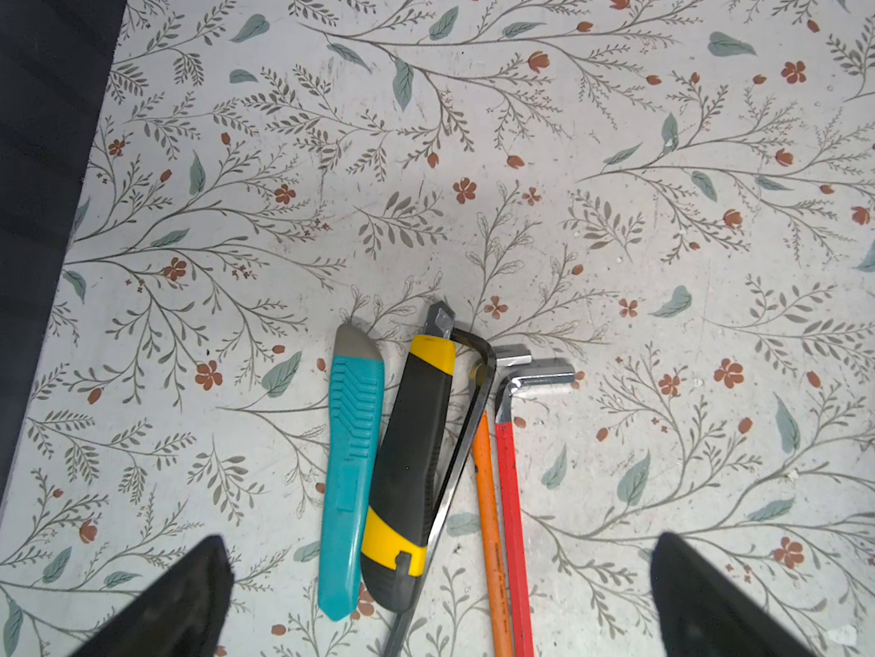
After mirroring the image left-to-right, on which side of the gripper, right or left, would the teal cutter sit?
right

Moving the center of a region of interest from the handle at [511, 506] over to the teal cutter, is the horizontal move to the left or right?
left

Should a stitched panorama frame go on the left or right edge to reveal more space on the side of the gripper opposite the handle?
left

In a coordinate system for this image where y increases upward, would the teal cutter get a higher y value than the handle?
yes

